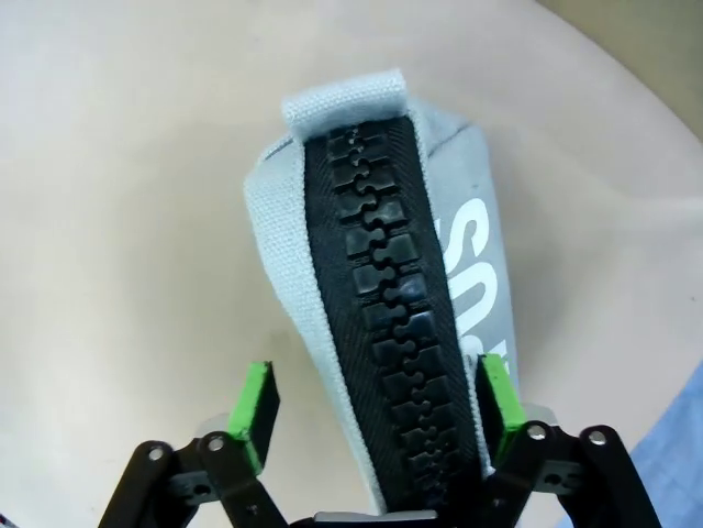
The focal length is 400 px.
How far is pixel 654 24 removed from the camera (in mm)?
120

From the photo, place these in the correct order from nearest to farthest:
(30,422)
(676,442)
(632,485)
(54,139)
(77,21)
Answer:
1. (632,485)
2. (77,21)
3. (54,139)
4. (676,442)
5. (30,422)

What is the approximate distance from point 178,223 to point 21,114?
0.379 ft

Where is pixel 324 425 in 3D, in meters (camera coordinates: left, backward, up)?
(0.014, -0.198, -0.079)

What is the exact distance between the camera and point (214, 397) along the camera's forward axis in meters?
0.196

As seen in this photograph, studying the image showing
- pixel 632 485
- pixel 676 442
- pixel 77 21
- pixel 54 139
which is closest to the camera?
pixel 632 485

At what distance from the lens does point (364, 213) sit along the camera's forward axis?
3.66 inches

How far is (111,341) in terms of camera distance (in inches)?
7.39

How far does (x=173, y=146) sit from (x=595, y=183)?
183mm

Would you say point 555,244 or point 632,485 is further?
point 555,244

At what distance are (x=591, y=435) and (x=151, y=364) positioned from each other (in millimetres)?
199

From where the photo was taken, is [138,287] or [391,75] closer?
[391,75]

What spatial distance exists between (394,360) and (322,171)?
49 millimetres

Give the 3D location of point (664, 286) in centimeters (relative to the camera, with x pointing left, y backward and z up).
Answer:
(-16.2, -16.4, -0.7)

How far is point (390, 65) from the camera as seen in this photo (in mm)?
140

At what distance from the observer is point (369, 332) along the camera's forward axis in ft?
0.318

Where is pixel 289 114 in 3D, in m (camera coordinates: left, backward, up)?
(0.015, -0.092, 0.038)

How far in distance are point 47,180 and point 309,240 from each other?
162mm

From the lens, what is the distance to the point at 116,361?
0.630 ft

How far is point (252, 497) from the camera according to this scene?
0.079m

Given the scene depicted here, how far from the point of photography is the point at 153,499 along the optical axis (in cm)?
7.9

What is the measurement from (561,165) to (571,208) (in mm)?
19

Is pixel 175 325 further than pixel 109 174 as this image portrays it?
Yes
